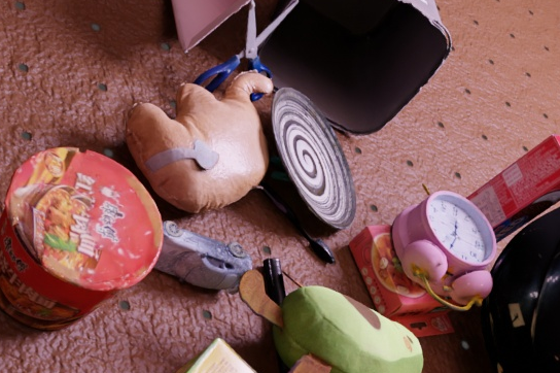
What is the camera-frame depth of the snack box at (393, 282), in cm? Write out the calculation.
Edges: (361, 229), (436, 336)
True size across the line of sight ≈ 15.0 cm
Apparent size = sqrt((436 - 361)^2 + (336 - 229)^2) = 131 px
Focal length ≈ 940 px
Distance from the camera = focal length * true size / apparent size = 940 * 15.0 / 131 = 107.6 cm
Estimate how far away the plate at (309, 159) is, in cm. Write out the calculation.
Edges: (284, 88), (342, 230)
True size across the line of sight ≈ 17.8 cm
Apparent size = sqrt((342 - 284)^2 + (230 - 88)^2) = 153 px
Distance from the camera = focal length * true size / apparent size = 940 * 17.8 / 153 = 109.4 cm
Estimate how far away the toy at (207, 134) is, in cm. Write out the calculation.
Edges: (125, 140), (267, 140)
True size across the line of sight ≈ 15.3 cm
Apparent size = 267 - 125 = 142 px
Distance from the camera = focal length * true size / apparent size = 940 * 15.3 / 142 = 101.3 cm
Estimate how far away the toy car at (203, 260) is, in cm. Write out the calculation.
Edges: (163, 237), (252, 267)
True size across the line of sight ≈ 9.2 cm
Apparent size = sqrt((252 - 163)^2 + (267 - 237)^2) = 94 px
Distance from the camera = focal length * true size / apparent size = 940 * 9.2 / 94 = 92.0 cm
